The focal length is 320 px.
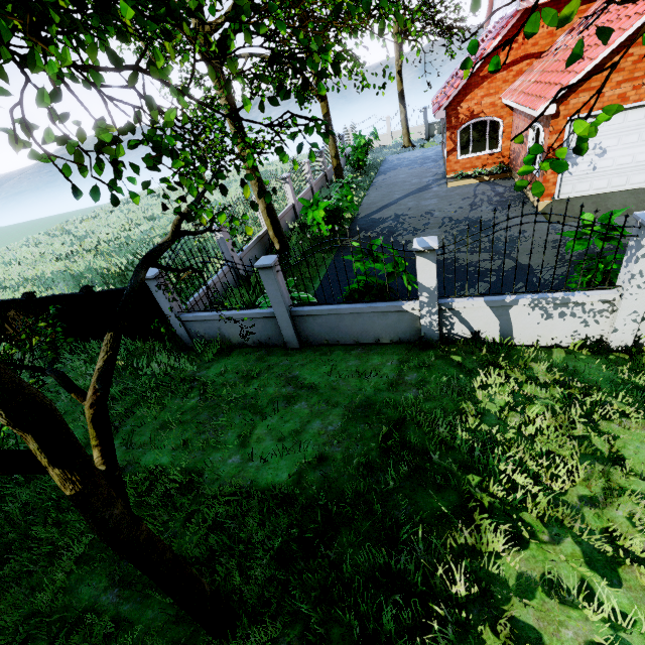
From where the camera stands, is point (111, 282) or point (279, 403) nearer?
point (279, 403)

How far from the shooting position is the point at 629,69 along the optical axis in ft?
29.9

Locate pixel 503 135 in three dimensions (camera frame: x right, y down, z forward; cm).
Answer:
(871, -900, 1552)

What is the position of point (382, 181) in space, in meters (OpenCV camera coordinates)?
(3.84, -9.01, 20.67)

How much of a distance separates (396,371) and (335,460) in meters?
2.22

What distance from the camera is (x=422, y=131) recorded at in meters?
29.8

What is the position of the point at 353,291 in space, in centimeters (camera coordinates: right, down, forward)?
(71, -71, 745)

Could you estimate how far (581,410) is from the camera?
489 cm

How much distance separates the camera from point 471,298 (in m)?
6.37

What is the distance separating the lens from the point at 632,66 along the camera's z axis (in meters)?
9.06

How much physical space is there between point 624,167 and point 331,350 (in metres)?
11.5

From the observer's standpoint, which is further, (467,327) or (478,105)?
(478,105)

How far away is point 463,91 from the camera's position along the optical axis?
1493cm

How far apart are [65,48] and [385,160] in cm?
2832

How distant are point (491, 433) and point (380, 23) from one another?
17.0ft

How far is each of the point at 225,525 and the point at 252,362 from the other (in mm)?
3947

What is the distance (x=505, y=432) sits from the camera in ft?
16.3

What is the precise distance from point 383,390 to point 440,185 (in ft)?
48.3

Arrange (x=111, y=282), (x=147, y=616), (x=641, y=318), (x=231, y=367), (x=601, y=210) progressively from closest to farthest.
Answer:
(x=147, y=616) → (x=641, y=318) → (x=231, y=367) → (x=601, y=210) → (x=111, y=282)

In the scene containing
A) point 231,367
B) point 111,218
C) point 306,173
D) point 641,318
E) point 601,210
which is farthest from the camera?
point 111,218

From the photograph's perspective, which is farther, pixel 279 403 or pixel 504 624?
pixel 279 403

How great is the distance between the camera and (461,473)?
450 centimetres

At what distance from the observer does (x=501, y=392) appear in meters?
5.57
